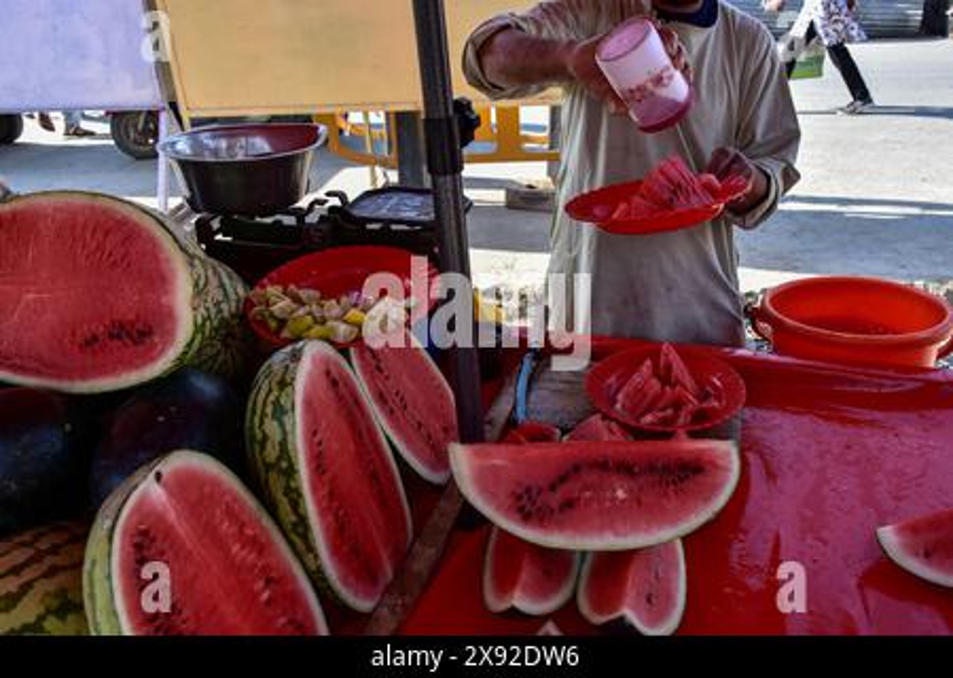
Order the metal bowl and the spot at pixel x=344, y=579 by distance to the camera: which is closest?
the spot at pixel x=344, y=579
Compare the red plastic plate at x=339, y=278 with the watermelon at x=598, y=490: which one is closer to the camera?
the watermelon
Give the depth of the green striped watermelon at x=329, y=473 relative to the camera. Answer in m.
roughly 1.41 m
